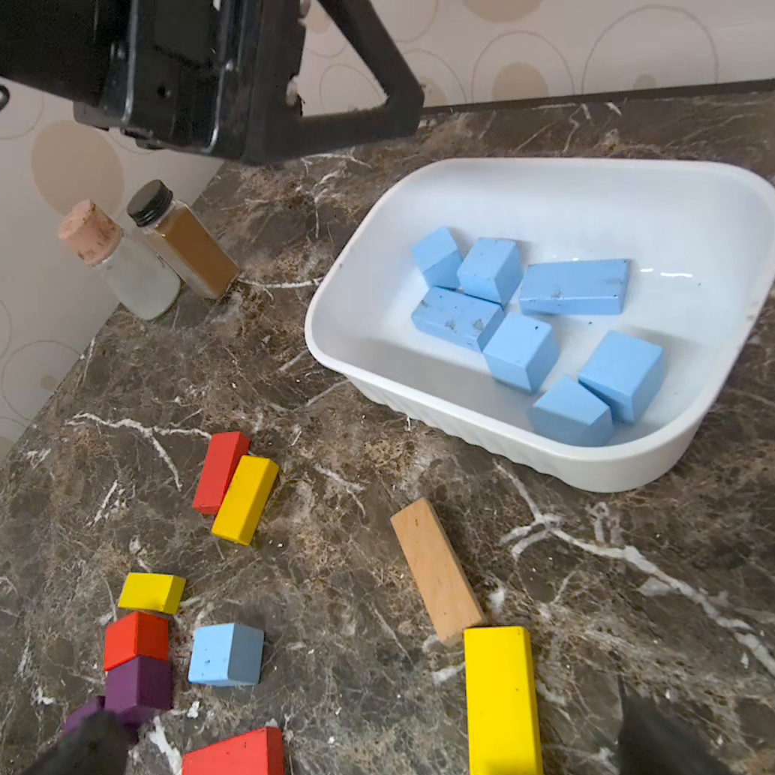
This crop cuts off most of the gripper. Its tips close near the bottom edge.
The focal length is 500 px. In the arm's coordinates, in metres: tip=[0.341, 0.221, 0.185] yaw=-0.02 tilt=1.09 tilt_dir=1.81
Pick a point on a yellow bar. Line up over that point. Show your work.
Yellow bar: pixel (504, 742)
Where the gripper would land: (534, 769)
Gap right in the picture ≈ -0.011 m
Gap up in the picture ≈ 0.011 m
Picture right, in the arm's axes = (cos(yaw), sin(yaw)) = (cos(-0.02), sin(-0.02)) = (1.000, -0.020)
Picture up, in the arm's axes = (-sin(yaw), cos(yaw)) = (0.020, 1.000)
Move = gap right * picture right + gap up * picture up = -0.011 * (1.000, -0.020) + 0.011 * (0.020, 1.000) = (-0.011, 0.011) m
New position = tip + move = (0.341, 0.221) + (-0.011, 0.011) = (0.330, 0.232) m
Distance to move = sqrt((-0.011)^2 + 0.011^2) = 0.016 m
Already lined up (within 0.02 m)? 0.016 < 0.02, so yes
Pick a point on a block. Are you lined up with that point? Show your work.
Block: pixel (440, 576)
Where the gripper would land: (534, 769)
Gap right in the picture ≈ -0.036 m
Gap up in the picture ≈ 0.084 m
Picture right, in the arm's axes = (cos(yaw), sin(yaw)) = (cos(-0.02), sin(-0.02)) = (1.000, -0.020)
Picture up, in the arm's axes = (-sin(yaw), cos(yaw)) = (0.020, 1.000)
Move = gap right * picture right + gap up * picture up = -0.036 * (1.000, -0.020) + 0.084 * (0.020, 1.000) = (-0.034, 0.085) m
New position = tip + move = (0.341, 0.221) + (-0.034, 0.085) = (0.307, 0.306) m
Distance to move = sqrt((-0.034)^2 + 0.085^2) = 0.092 m
Lined up (within 0.02 m)? 0.092 >= 0.02, so no
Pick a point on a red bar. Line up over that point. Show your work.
Red bar: pixel (229, 445)
Where the gripper would land: (534, 769)
Gap right in the picture ≈ -0.200 m
Gap up in the picture ≈ 0.206 m
Picture right, in the arm's axes = (cos(yaw), sin(yaw)) = (cos(-0.02), sin(-0.02)) = (1.000, -0.020)
Picture up, in the arm's axes = (-sin(yaw), cos(yaw)) = (0.020, 1.000)
Move = gap right * picture right + gap up * picture up = -0.200 * (1.000, -0.020) + 0.206 * (0.020, 1.000) = (-0.196, 0.210) m
New position = tip + move = (0.341, 0.221) + (-0.196, 0.210) = (0.145, 0.431) m
Distance to move = sqrt((-0.196)^2 + 0.210^2) = 0.287 m
Already lined up (within 0.02 m)? 0.287 >= 0.02, so no
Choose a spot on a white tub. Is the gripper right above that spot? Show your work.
White tub: pixel (699, 223)
Where the gripper would land: (534, 769)
Gap right in the picture ≈ 0.130 m
Gap up in the picture ≈ 0.232 m
Picture right, in the arm's axes = (cos(yaw), sin(yaw)) = (cos(-0.02), sin(-0.02)) = (1.000, -0.020)
Picture up, in the arm's axes = (-sin(yaw), cos(yaw)) = (0.020, 1.000)
Move = gap right * picture right + gap up * picture up = 0.130 * (1.000, -0.020) + 0.232 * (0.020, 1.000) = (0.135, 0.229) m
New position = tip + move = (0.341, 0.221) + (0.135, 0.229) = (0.476, 0.450) m
Distance to move = sqrt(0.135^2 + 0.229^2) = 0.266 m
Lined up (within 0.02 m)? 0.266 >= 0.02, so no
